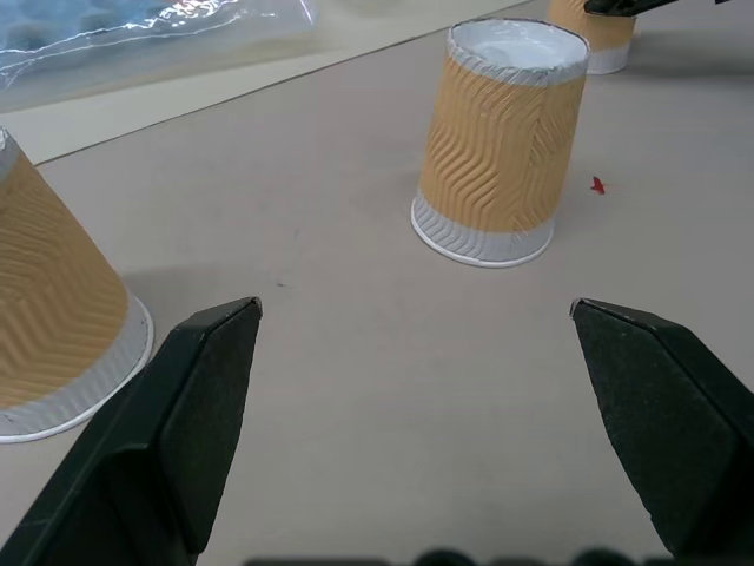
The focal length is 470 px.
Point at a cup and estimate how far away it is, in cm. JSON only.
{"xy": [511, 83], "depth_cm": 17.1}
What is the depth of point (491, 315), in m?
0.198
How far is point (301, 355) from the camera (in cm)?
18.4
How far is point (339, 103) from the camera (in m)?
0.319
